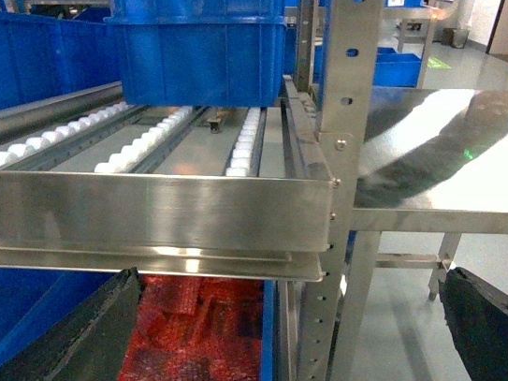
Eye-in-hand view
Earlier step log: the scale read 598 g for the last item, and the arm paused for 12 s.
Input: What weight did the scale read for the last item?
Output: The scale read 598 g.
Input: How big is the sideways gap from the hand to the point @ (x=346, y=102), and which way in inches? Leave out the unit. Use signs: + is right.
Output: 3.3
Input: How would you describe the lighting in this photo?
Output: Bright and even
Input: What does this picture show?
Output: A metal frame with rows of white rollers stands next to a shiny metal table, with blue plastic containers behind and something red underneath.
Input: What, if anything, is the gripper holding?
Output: The gripper isn't holding anything.
